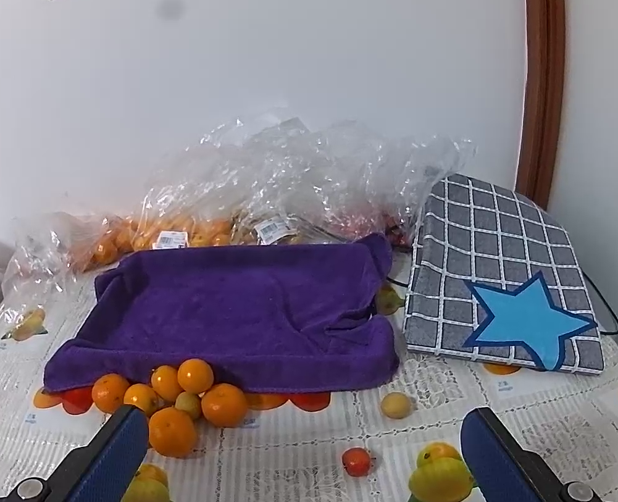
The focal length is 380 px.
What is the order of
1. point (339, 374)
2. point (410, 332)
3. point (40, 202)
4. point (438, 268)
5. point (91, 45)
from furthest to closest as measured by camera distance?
point (40, 202) → point (91, 45) → point (438, 268) → point (410, 332) → point (339, 374)

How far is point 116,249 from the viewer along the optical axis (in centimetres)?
57.8

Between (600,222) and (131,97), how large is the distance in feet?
2.617

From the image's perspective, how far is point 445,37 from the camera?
0.550 m

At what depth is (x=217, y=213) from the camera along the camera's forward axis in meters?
0.585

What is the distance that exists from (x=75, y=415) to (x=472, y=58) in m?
0.774

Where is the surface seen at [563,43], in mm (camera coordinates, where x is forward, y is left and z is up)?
(483, -438, 382)

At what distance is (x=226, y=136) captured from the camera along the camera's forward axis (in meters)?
0.608

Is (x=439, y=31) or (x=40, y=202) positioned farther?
(x=40, y=202)

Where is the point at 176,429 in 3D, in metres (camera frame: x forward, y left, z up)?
(0.268, 0.107, -0.141)

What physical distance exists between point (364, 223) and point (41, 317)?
0.490 meters

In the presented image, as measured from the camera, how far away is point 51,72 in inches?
20.19

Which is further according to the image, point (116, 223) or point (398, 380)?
point (116, 223)

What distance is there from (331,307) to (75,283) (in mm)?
391

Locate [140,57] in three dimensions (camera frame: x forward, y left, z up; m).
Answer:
(0.531, 0.274, 0.331)

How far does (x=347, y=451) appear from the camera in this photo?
271 millimetres

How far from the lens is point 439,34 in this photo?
548 mm

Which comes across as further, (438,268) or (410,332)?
(438,268)

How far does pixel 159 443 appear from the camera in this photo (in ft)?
0.853

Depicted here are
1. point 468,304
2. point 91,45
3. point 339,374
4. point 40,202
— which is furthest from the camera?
point 40,202

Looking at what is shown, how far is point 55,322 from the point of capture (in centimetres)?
43.9

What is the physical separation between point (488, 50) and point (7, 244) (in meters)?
1.039

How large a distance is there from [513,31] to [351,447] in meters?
0.709
